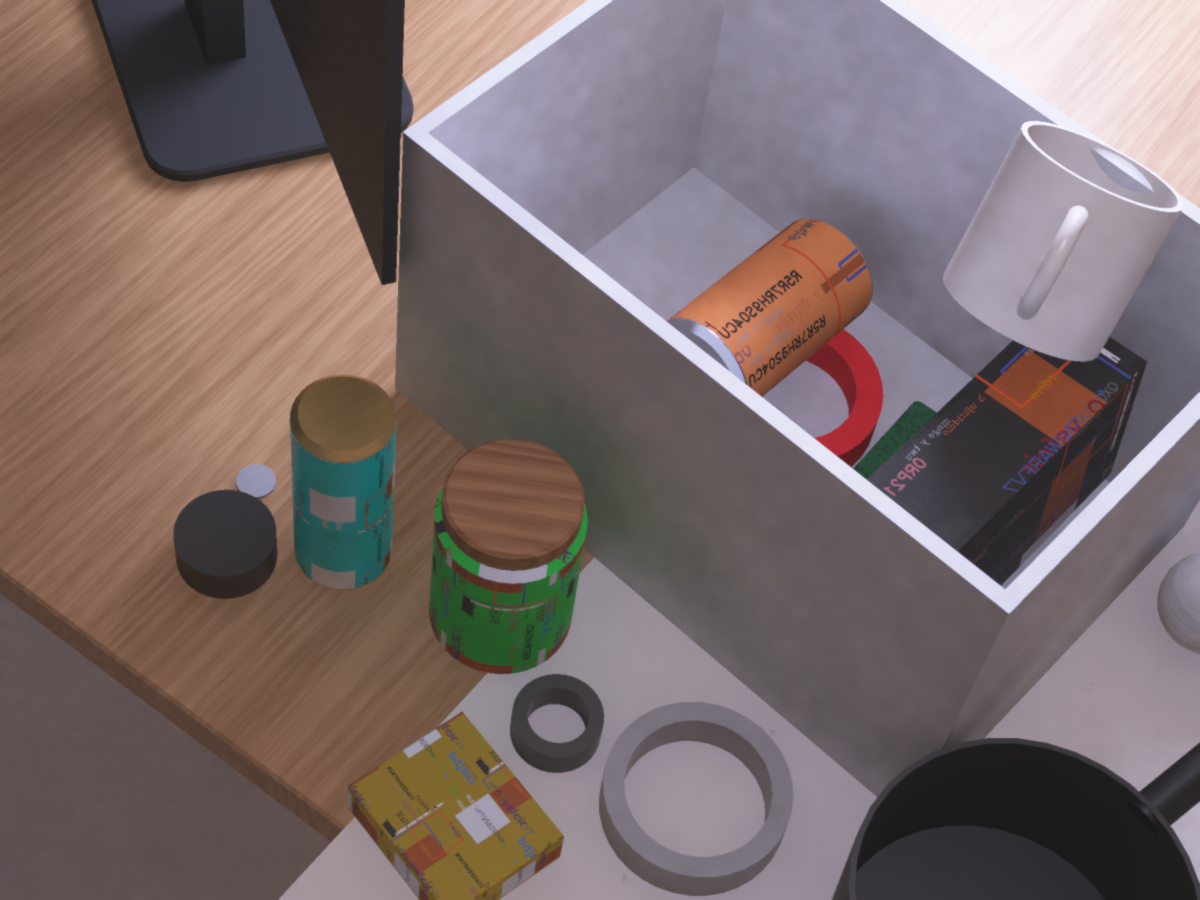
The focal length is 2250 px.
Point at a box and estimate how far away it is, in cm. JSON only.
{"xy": [454, 817], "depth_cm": 111.9}
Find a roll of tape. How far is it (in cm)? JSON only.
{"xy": [564, 696], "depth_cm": 118.2}
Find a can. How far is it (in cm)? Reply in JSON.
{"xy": [343, 480], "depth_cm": 112.2}
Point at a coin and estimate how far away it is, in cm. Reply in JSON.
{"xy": [256, 480], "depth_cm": 124.8}
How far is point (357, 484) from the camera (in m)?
1.127
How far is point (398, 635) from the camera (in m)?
1.205
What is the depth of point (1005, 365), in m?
1.161
